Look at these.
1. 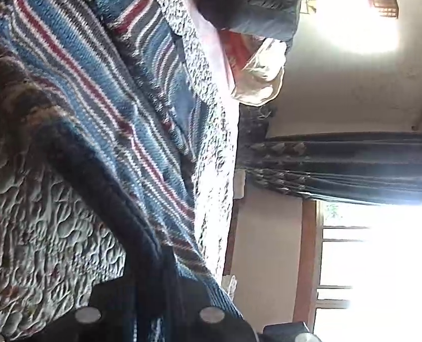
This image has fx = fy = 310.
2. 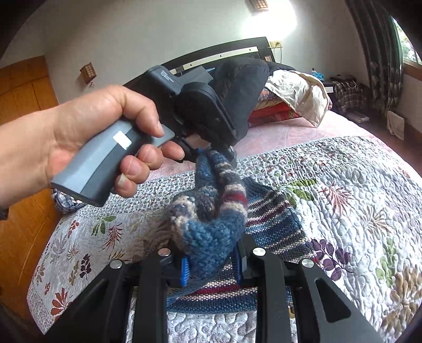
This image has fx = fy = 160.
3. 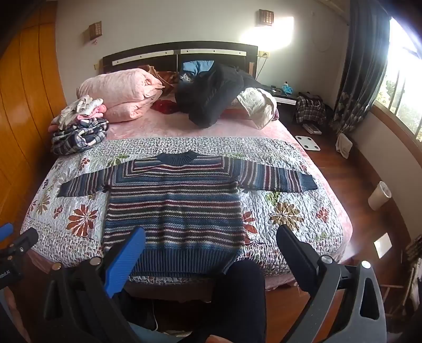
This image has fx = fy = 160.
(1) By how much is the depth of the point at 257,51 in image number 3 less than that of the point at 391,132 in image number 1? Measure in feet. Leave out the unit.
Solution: 4
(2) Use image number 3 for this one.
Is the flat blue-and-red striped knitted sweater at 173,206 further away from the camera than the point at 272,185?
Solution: No
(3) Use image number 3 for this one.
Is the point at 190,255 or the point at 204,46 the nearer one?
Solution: point at 190,255
